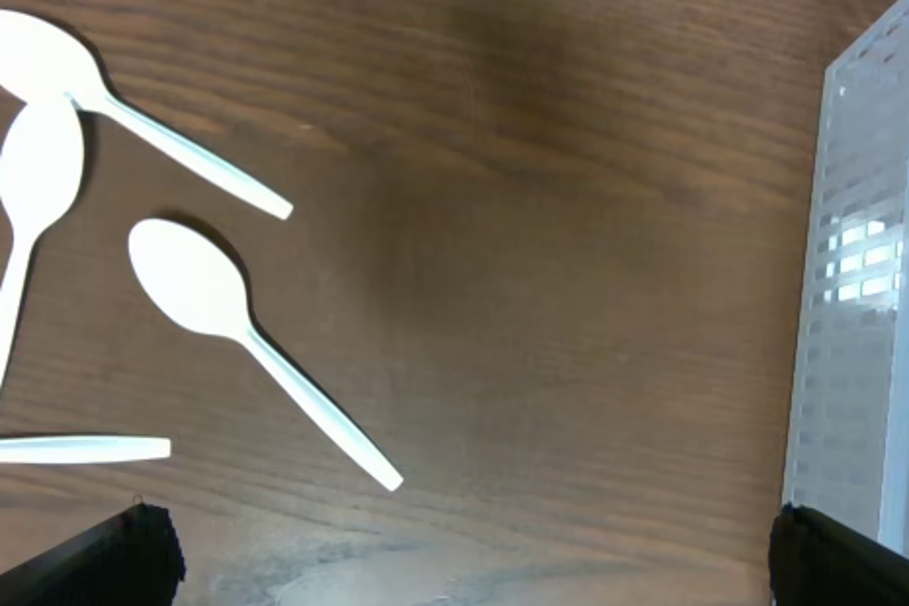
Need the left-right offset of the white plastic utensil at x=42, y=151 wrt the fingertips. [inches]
7.8 left
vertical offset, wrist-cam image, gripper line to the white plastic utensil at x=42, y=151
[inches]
0.5 up
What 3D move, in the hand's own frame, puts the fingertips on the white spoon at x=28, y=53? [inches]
8.2 left, 2.1 up, 10.0 forward
